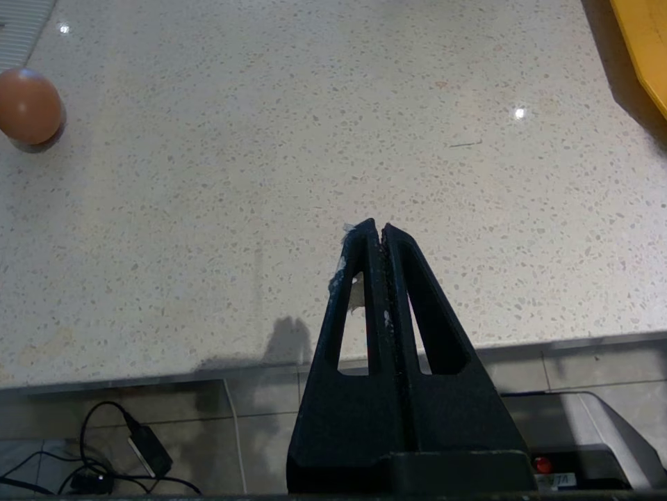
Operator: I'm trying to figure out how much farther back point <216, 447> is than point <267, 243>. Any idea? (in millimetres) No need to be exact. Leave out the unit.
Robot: 749
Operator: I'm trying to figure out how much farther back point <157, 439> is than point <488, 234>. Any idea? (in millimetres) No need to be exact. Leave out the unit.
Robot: 755
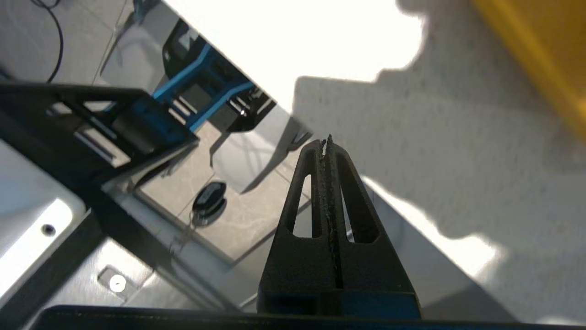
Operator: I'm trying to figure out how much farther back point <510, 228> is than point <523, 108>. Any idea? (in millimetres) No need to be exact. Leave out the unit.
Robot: 33
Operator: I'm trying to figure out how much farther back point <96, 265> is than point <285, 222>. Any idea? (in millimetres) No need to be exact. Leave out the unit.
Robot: 141
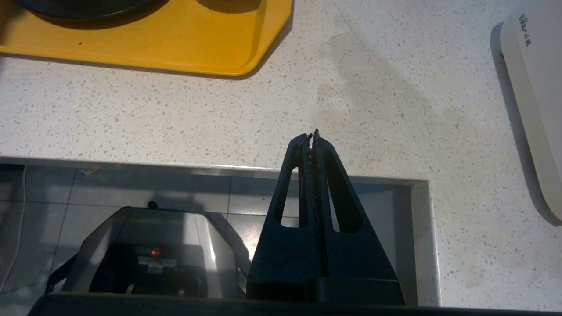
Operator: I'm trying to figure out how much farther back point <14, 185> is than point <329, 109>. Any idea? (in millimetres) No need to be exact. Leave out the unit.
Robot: 814
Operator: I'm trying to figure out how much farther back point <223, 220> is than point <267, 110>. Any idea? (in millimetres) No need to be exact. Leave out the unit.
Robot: 818
